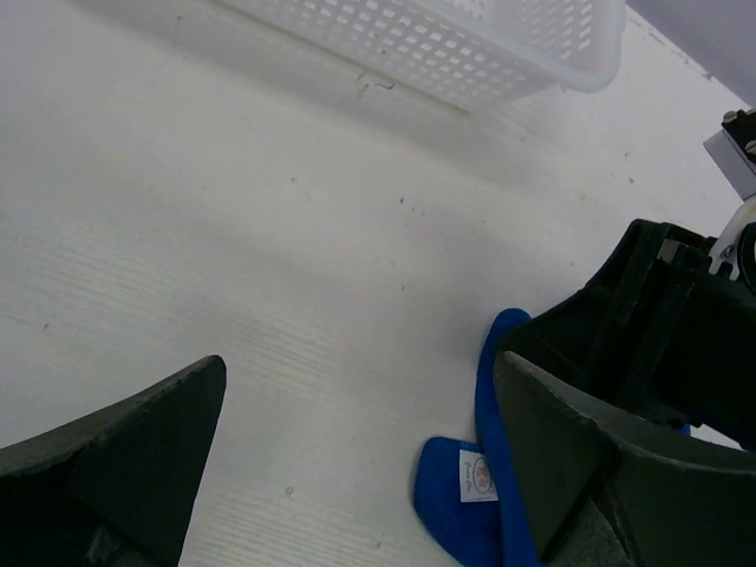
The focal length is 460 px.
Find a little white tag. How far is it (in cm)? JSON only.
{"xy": [476, 483], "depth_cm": 29.7}
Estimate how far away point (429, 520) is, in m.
0.281
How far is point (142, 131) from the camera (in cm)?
26.7
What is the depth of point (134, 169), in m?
0.261
